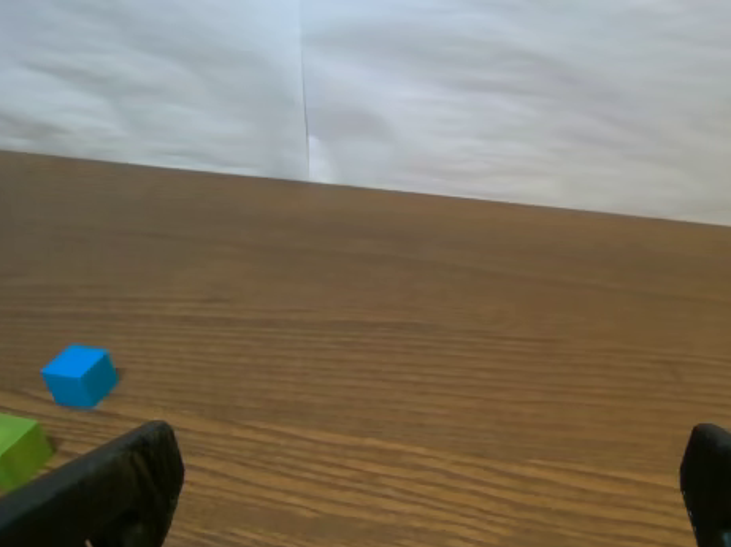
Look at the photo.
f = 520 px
the blue cube at x=80, y=376 ahead of fingertips along the gripper's axis - 17.3 centimeters
left or right from the fingertips to the green cube at x=0, y=449 - left
in-hand camera vertical offset from the gripper's centerline to the green cube at x=0, y=449 - down 12.0 centimeters
